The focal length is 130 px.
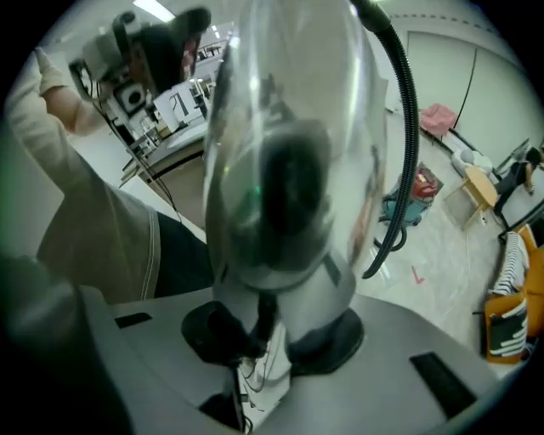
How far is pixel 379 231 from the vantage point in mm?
835

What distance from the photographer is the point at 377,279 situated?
0.674 metres

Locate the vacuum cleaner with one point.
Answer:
(421, 191)

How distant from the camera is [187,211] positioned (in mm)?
832

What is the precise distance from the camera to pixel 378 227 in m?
0.853

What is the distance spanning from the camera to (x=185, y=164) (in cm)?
58.3

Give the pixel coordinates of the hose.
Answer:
[409,127]

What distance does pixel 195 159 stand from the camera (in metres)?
0.580

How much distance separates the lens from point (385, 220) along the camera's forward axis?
0.855 meters

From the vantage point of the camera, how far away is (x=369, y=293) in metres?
0.644
